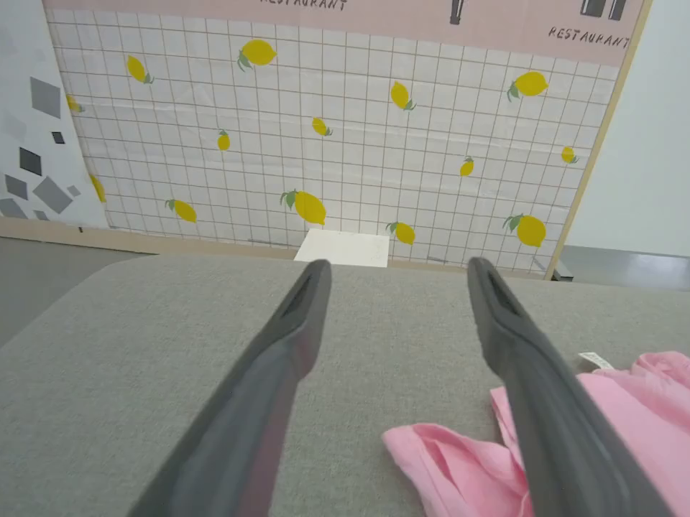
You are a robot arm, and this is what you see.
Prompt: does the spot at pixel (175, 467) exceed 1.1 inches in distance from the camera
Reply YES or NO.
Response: YES.

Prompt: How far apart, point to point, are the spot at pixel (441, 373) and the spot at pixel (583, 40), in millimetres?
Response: Just about 765 millimetres.

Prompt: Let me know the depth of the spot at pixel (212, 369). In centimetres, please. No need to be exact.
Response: About 30 centimetres.

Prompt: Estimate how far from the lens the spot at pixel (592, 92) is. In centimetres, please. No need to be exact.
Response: 68 centimetres from the camera.

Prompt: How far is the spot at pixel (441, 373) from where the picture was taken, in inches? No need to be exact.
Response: About 11 inches.

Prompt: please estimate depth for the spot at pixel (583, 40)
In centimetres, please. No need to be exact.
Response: The depth is 64 centimetres.

